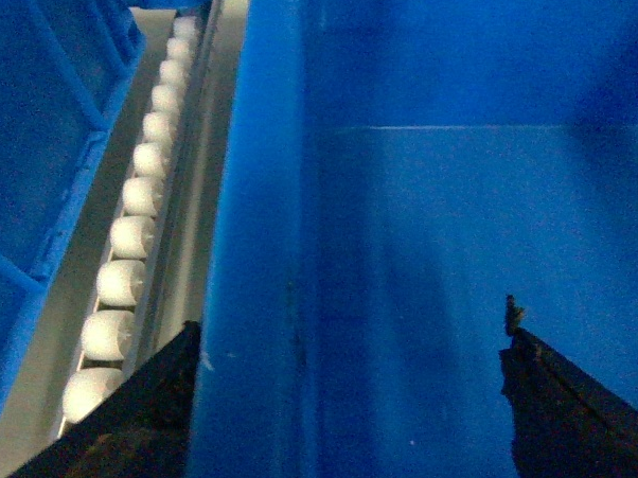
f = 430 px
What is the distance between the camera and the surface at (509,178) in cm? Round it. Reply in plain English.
It's 28 cm away.
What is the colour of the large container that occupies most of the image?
Dark blue
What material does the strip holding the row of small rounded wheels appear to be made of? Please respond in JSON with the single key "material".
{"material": "metal"}
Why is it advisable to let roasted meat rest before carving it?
Resting allows the juices to redistribute, so that the meat remains moist when it is carved.
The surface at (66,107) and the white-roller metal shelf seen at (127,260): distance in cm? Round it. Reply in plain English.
Around 12 cm.
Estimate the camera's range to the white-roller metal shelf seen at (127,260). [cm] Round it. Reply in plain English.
Depth: 29 cm.
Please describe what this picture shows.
The picture shows a close view into a blue container beside a metal track fitted with a row of white rollers, with dark gripper parts visible near the bottom edge.
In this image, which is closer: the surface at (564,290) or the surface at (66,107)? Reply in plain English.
I'd say the surface at (564,290).
